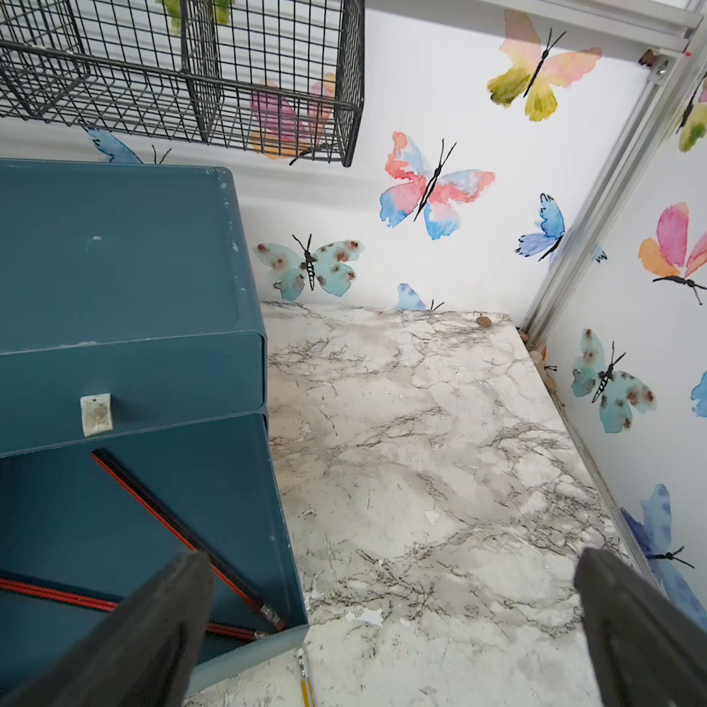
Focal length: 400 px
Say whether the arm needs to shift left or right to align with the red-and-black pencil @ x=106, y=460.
Left!

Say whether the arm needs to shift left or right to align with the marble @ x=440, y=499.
Right!

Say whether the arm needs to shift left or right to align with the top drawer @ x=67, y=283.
Left!

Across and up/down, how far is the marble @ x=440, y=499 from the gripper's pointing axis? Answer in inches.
The alignment correction needed for the marble @ x=440, y=499 in the gripper's own frame is 2.4 in to the right and 9.4 in down.

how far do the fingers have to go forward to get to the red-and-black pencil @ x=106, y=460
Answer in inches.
About 6.7 in.

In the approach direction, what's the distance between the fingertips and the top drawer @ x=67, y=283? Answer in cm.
It's 15.7 cm.

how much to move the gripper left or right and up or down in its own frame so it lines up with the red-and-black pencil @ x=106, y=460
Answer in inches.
Move the gripper 8.3 in to the left and 4.5 in down.

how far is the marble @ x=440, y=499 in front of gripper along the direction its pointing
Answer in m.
It's 0.256 m.

